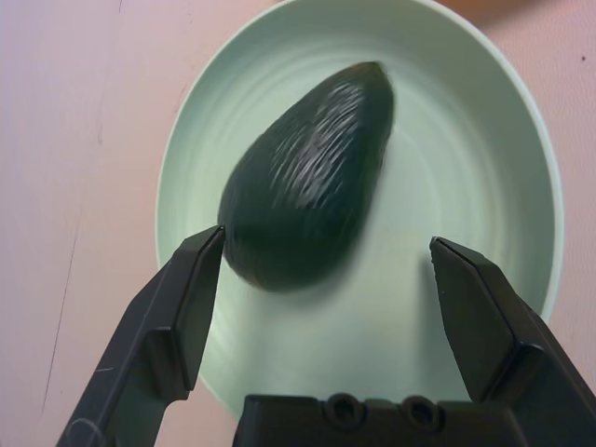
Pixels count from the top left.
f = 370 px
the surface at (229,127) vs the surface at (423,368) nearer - The surface at (423,368).
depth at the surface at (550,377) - 0.07 m.
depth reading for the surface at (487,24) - 0.13 m.
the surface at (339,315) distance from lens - 0.16 m.
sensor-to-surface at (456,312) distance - 0.10 m.
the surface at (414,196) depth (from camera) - 0.14 m.
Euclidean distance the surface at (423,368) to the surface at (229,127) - 0.14 m.
